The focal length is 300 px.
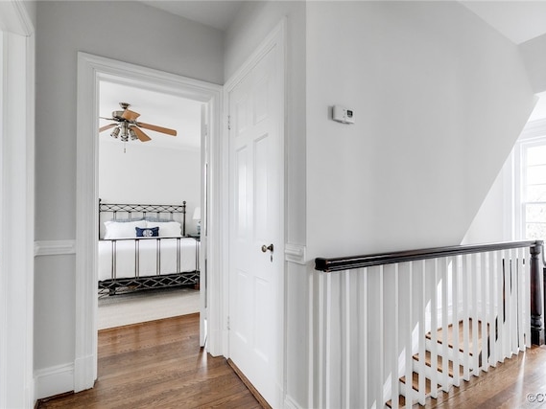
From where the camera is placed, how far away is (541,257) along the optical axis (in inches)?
101

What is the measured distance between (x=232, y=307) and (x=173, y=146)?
472cm

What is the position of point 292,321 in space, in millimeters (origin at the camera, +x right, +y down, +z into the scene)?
(105, 632, 1600)

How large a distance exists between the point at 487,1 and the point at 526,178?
260 cm

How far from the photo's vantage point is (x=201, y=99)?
7.96 ft

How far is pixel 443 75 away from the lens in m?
2.08

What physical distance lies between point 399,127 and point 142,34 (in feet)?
6.34

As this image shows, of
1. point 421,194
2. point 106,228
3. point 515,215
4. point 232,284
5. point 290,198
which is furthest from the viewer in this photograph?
point 106,228

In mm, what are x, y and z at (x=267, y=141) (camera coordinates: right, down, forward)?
(-34, -393, 1844)

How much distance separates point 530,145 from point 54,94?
197 inches

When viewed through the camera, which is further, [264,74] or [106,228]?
[106,228]

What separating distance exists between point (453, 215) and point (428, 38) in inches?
48.7

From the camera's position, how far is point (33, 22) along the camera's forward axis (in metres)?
1.74

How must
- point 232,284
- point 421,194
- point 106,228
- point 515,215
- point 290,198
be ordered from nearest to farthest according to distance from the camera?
point 290,198 → point 421,194 → point 232,284 → point 515,215 → point 106,228

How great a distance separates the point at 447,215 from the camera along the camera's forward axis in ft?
6.84

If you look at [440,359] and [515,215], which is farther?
[515,215]

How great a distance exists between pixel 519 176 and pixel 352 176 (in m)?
3.51

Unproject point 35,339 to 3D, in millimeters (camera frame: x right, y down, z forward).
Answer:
(-1433, 819, 1830)

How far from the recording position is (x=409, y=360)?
5.49ft

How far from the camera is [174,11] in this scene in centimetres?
225

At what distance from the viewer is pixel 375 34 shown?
175cm

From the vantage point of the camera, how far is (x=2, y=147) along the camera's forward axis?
5.07 ft

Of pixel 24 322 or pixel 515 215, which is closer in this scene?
pixel 24 322
